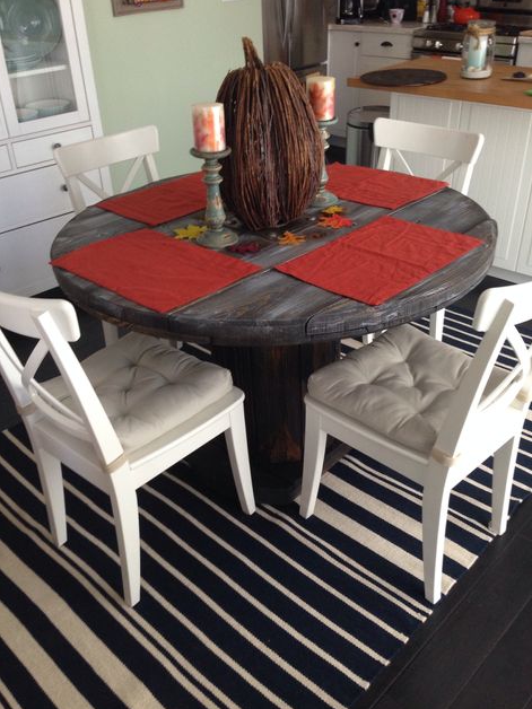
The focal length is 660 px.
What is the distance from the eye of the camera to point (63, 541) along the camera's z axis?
184cm

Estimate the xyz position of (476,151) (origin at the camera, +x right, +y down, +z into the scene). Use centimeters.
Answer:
(68, -66, 214)

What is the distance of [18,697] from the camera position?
1.47m

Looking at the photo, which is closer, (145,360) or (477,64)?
(145,360)

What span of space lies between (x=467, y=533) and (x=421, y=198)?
0.96 metres

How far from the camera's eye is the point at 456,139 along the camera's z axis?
2179 mm

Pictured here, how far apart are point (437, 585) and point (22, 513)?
47.3 inches

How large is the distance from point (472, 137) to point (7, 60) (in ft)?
6.13

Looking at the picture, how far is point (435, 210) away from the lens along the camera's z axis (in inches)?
72.5

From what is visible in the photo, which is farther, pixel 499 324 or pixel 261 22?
pixel 261 22

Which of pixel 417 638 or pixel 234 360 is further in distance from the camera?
pixel 234 360

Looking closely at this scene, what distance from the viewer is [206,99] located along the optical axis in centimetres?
372

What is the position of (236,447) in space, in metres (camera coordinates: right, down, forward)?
(-0.08, 0.24, 1.72)

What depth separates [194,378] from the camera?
1654mm

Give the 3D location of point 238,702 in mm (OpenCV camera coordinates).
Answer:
(-59, 763, 1440)

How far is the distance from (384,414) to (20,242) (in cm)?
202

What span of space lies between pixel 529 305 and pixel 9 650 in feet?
4.61

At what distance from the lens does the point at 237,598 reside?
1672mm

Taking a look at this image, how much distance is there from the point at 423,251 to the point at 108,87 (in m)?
2.26

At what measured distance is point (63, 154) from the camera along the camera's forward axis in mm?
2217

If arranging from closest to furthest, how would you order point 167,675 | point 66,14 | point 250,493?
point 167,675
point 250,493
point 66,14

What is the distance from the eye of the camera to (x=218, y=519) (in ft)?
6.27

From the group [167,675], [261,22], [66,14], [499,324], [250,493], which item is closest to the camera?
[499,324]
